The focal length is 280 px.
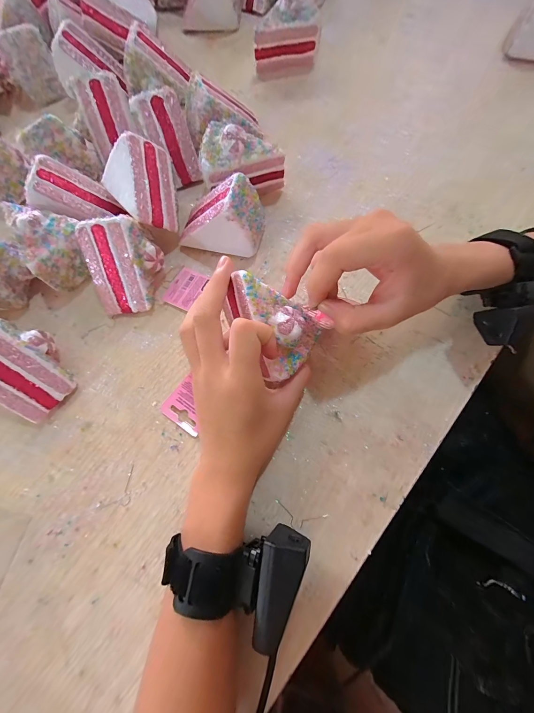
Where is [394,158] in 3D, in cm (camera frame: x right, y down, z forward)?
(15.9, -24.5, 35.1)

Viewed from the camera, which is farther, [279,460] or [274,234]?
[274,234]

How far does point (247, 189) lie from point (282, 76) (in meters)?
0.266

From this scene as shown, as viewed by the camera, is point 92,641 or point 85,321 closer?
point 92,641

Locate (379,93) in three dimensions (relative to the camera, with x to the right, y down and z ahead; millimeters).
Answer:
(152, -354, 381)

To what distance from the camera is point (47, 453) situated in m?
0.259

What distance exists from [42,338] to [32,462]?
0.373ft

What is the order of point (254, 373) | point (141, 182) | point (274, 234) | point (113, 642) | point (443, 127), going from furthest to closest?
1. point (443, 127)
2. point (274, 234)
3. point (141, 182)
4. point (113, 642)
5. point (254, 373)

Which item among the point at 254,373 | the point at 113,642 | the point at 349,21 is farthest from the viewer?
the point at 349,21

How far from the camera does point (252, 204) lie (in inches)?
11.02

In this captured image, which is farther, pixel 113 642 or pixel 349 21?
pixel 349 21

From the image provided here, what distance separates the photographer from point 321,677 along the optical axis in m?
0.435

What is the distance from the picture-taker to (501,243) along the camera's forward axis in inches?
9.06

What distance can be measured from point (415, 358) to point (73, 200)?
15.03 inches

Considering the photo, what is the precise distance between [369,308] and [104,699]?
33.9 centimetres

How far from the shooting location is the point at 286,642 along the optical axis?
0.207 metres

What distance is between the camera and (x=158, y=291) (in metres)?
0.303

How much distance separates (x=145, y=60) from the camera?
0.340m

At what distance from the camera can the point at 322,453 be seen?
9.85 inches

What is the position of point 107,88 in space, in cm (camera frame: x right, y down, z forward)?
(-17.9, -30.0, 31.7)

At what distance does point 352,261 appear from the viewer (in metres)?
0.176

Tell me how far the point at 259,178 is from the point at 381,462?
1.040 ft

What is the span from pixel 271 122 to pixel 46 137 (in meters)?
0.259
